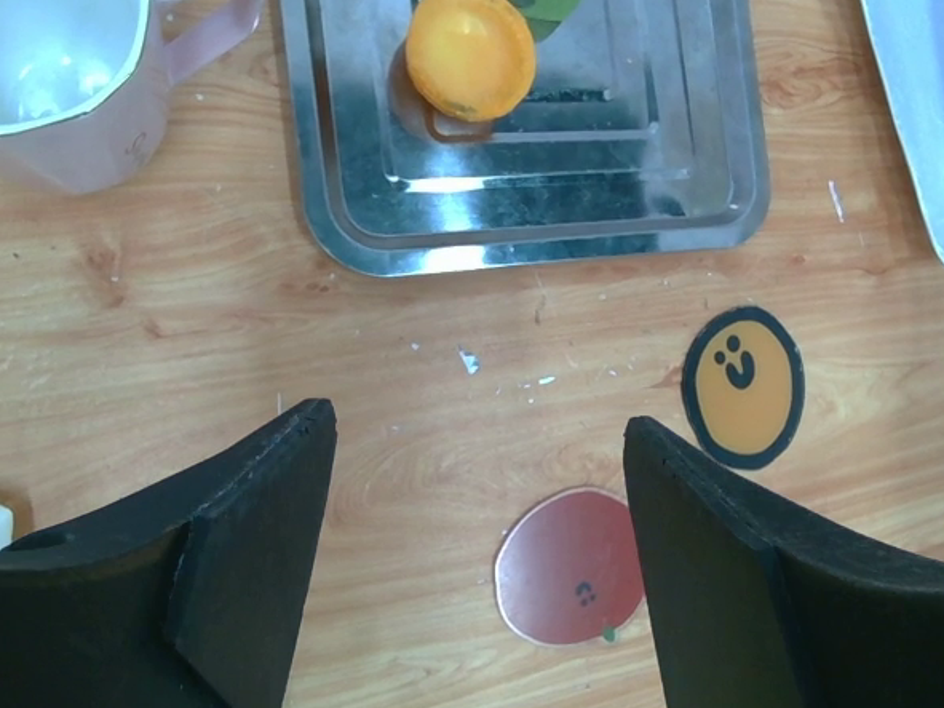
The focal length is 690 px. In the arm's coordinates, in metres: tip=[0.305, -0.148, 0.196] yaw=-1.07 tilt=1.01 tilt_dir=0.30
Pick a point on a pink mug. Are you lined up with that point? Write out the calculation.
Pink mug: pixel (2, 40)
Spot straight below the gripper: (363, 416)
Gap right in the picture ≈ -0.150 m
Gap up in the picture ≈ 0.141 m
Picture right, in the arm's axes = (cos(yaw), sin(yaw)) = (cos(-1.07), sin(-1.07)) = (0.480, -0.877)
Picture up, in the arm's axes = (-sin(yaw), cos(yaw)) = (0.877, 0.480)
Move = gap right × picture right + gap up × picture up = -0.150 × (0.480, -0.877) + 0.141 × (0.877, 0.480) = (0.052, 0.199) m
Goal = tip + move = (0.305, -0.148) + (0.052, 0.199) = (0.357, 0.051) m
Length of the move = √(0.052² + 0.199²) = 0.206 m
Lined up (within 0.02 m)? 0.206 ≥ 0.02, so no
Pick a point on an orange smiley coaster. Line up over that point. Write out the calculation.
Orange smiley coaster: pixel (745, 365)
Spot straight below the gripper: (363, 416)
Gap right in the picture ≈ 0.214 m
Gap up in the picture ≈ 0.033 m
Picture right, in the arm's axes = (cos(yaw), sin(yaw)) = (cos(-1.07), sin(-1.07)) = (0.480, -0.877)
Picture up, in the arm's axes = (-sin(yaw), cos(yaw)) = (0.877, 0.480)
Move = gap right × picture right + gap up × picture up = 0.214 × (0.480, -0.877) + 0.033 × (0.877, 0.480) = (0.132, -0.172) m
Goal = tip + move = (0.305, -0.148) + (0.132, -0.172) = (0.437, -0.320) m
Length of the move = √(0.132² + (-0.172)²) = 0.217 m
Already lined up (within 0.02 m)? 0.217 ≥ 0.02, so no
